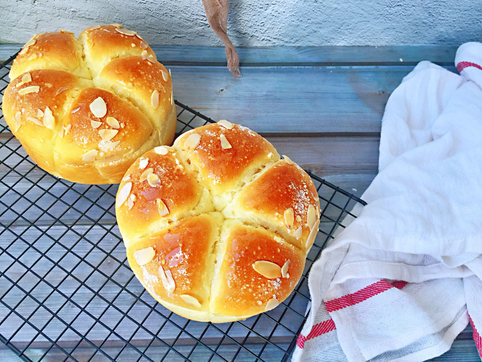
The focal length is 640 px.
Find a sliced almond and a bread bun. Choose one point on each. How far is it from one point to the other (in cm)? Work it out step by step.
Sliced almond: pixel (312, 235), depth ≈ 49.8 cm
Bread bun: pixel (218, 223), depth ≈ 48.8 cm
Difference across the image ≈ 7.3 cm
Depth difference = 49.8 - 48.8 = 1.0 cm
Straight-line distance = √(difference across the image² + depth difference²) = √(7.3² + 1.0²) = 7.4 cm
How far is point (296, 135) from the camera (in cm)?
63.1
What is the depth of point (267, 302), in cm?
46.5
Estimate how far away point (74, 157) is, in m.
0.51
